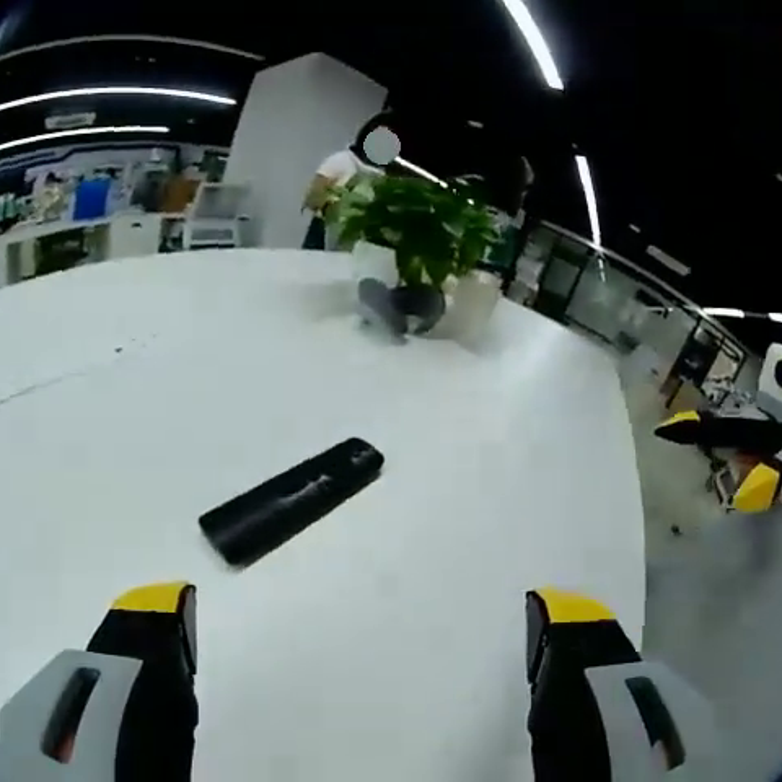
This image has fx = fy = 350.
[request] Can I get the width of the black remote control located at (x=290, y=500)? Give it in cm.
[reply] About 4 cm
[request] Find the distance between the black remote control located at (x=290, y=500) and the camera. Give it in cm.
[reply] About 22 cm
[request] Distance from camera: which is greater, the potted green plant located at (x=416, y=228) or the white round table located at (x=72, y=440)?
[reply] The potted green plant
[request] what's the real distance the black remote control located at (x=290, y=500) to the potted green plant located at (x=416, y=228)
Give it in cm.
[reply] About 51 cm
